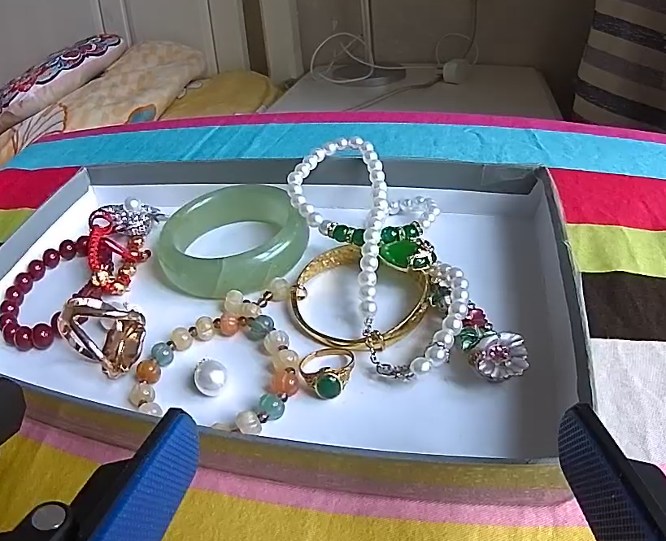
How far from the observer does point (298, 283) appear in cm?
22.2

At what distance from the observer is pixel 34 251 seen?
0.872ft

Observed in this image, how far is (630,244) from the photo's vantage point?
0.766 feet

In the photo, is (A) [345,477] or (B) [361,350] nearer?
(A) [345,477]

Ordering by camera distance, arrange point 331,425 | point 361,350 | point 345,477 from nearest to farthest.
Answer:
point 345,477 → point 331,425 → point 361,350

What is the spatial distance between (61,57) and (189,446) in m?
1.07

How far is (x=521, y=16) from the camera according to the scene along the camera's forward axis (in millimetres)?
908

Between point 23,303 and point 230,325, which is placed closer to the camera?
point 230,325

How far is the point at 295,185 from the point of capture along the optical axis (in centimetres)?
24.9

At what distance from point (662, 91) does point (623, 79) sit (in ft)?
0.21

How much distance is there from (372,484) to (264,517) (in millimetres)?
38

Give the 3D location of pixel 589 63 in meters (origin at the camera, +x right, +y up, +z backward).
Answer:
(0.406, 0.339, -0.682)

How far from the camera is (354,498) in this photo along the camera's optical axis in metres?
0.15

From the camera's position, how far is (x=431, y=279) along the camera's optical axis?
0.21 meters

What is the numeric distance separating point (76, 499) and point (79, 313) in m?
0.14

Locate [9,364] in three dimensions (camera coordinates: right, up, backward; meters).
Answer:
(-0.162, -0.045, -0.208)

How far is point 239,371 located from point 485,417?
96 mm

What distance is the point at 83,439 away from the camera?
0.18 m

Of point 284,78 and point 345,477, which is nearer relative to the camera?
point 345,477

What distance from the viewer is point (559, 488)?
126 millimetres

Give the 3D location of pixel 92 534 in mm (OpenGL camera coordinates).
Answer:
(-39, -41, -64)

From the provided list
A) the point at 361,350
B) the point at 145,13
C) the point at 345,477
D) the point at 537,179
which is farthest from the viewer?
the point at 145,13

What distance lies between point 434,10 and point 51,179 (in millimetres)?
862
